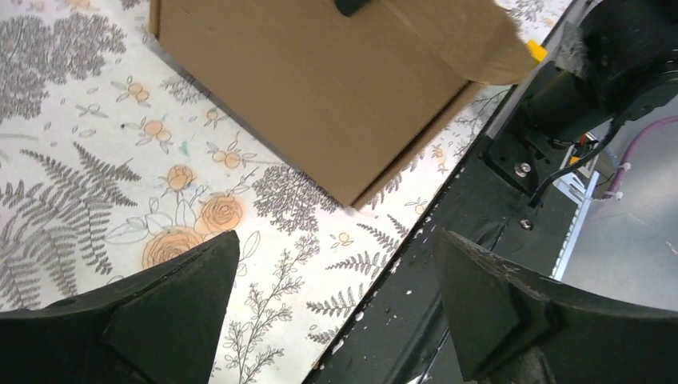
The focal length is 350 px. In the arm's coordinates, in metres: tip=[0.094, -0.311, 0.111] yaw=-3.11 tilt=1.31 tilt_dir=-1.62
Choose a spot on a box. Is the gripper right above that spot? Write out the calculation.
Box: pixel (347, 87)
Going straight down, the gripper lands at: (293, 281)
Offset right in the picture ≈ 0.009 m
Offset up in the picture ≈ 0.096 m
Picture right, in the arm's axes = (cos(yaw), sin(yaw)) = (cos(-3.11), sin(-3.11)) = (-1.000, -0.032)
Picture up, in the arm's axes = (-sin(yaw), cos(yaw)) = (0.032, -1.000)
Move = offset right · picture right + offset up · picture up = 0.009 · (-1.000, -0.032) + 0.096 · (0.032, -1.000) = (-0.006, -0.096) m
Target = tip + move = (0.094, -0.311) + (-0.006, -0.096) = (0.088, -0.407) m
Length of the move = √((-0.006)² + (-0.096)²) = 0.096 m
Lined up (within 0.02 m)? 0.096 ≥ 0.02, so no
